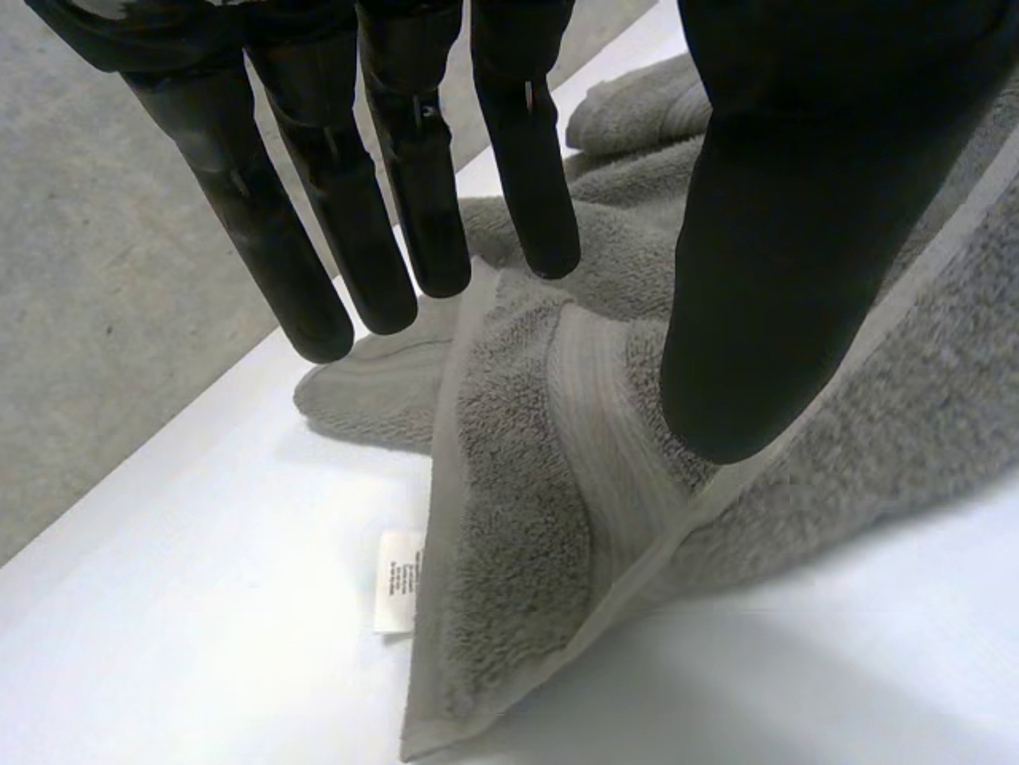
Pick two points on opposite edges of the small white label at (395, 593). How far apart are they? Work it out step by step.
True span ≈ 6.4 cm
Edges: (390, 634), (403, 531)
Apparent span = √((403 - 390)² + (634 - 531)²) = 104 px
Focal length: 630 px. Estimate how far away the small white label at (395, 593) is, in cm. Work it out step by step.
Depth = focal length × true span / apparent span = 630 × 6.4 / 104 = 38.8 cm
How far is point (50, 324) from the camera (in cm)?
55.8
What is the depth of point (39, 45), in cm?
52.1
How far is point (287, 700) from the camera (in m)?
0.350
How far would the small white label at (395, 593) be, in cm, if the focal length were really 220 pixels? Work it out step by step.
Depth = focal length × true span / apparent span = 220 × 6.4 / 104 = 13.5 cm
